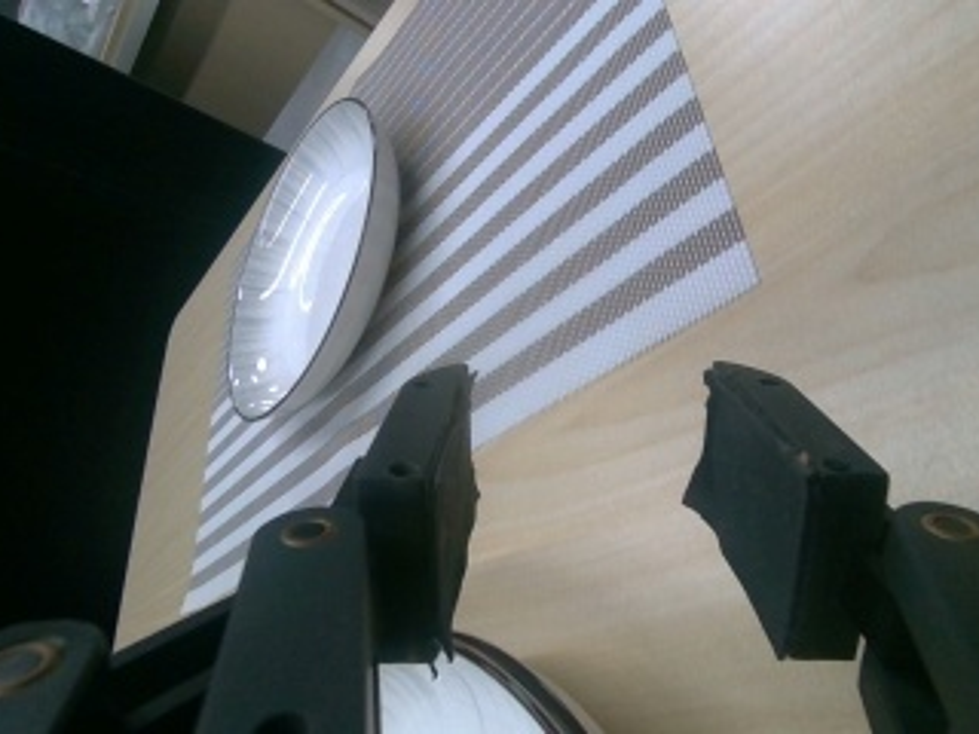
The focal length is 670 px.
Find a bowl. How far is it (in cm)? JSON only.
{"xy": [310, 279], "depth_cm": 39.6}
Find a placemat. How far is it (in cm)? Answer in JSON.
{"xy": [570, 252], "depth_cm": 23.5}
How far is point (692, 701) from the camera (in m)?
0.160
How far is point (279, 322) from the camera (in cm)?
39.8
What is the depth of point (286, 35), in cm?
170.3
